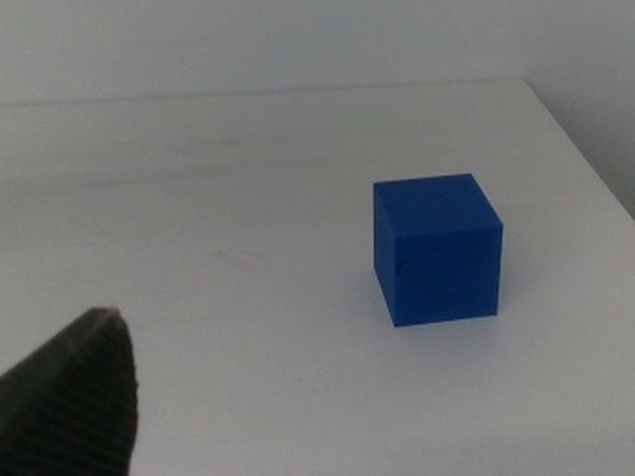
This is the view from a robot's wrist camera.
The arm's lateral step to align the jaws with the blue cube near <437, 226> is 32 millimeters to the right.
Along the camera's viewing axis, the blue cube near <437, 226> is 383 millimeters out.
